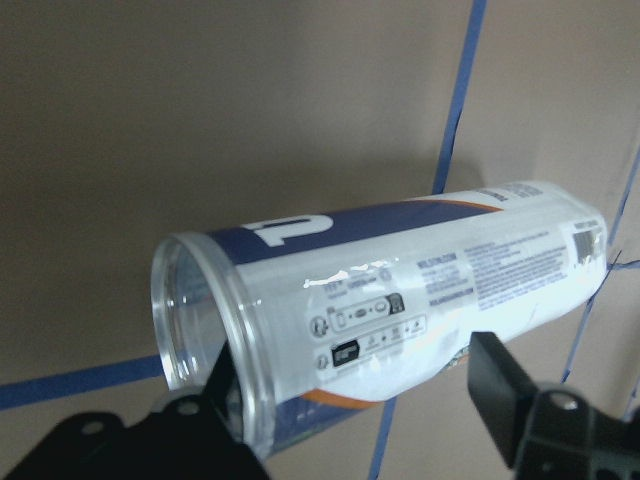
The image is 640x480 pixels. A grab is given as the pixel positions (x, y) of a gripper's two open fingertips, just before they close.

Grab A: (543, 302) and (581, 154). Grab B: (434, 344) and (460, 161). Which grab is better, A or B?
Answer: B

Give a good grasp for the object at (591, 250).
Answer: [[472, 333], [507, 161]]

